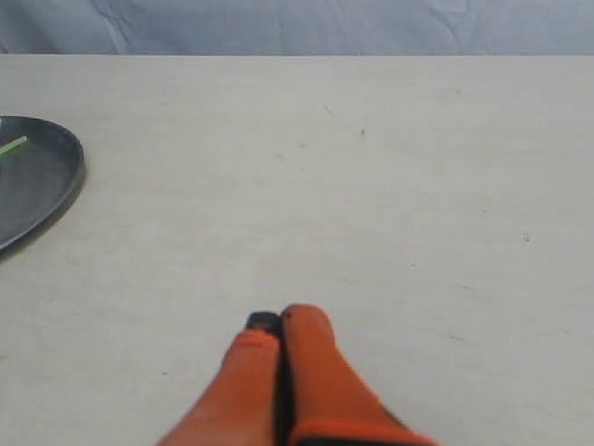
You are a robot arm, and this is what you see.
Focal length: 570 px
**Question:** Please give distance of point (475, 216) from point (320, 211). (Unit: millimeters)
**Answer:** The distance is about 114 mm.

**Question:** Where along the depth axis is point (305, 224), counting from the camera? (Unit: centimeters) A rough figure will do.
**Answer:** Its depth is about 43 cm.

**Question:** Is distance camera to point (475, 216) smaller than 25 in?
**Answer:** yes

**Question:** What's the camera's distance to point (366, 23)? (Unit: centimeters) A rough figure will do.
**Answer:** Close to 78 cm.

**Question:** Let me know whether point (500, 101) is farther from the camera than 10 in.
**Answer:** yes

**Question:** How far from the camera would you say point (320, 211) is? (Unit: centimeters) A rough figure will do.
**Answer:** Roughly 44 cm from the viewpoint.

